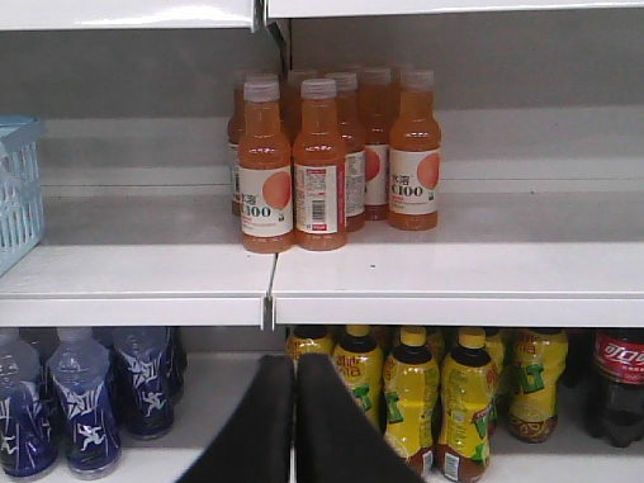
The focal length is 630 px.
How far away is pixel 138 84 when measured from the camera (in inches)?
35.97

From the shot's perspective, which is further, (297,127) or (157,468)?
(157,468)

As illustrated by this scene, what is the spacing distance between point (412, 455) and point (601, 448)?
0.891 feet

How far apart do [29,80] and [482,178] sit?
2.250 ft

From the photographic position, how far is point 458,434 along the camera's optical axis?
77.8 centimetres

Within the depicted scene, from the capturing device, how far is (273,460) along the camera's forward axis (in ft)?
0.261

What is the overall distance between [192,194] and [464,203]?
1.336 feet

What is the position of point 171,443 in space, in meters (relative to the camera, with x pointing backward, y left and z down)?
(-0.874, 0.211, 0.284)

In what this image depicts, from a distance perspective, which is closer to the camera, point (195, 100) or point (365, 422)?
point (365, 422)

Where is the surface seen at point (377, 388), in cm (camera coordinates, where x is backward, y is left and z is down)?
(-79.7, -6.9, 18.6)

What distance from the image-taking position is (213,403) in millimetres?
956

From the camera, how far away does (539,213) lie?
0.862m

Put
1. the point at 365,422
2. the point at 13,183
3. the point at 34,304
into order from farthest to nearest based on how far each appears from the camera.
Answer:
1. the point at 13,183
2. the point at 34,304
3. the point at 365,422

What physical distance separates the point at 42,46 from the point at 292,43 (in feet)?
1.182

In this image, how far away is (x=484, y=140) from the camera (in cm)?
93.5

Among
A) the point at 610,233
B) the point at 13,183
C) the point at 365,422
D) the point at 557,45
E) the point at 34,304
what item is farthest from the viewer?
the point at 557,45

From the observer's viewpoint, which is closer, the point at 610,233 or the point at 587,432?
the point at 610,233

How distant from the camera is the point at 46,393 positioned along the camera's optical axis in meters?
0.804

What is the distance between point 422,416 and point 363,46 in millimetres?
511

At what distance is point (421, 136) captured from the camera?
77.2 cm

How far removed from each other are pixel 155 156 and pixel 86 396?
0.369 metres

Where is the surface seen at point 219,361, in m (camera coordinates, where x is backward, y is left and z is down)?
(-1.056, 0.174, 0.205)

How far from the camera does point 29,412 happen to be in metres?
0.782
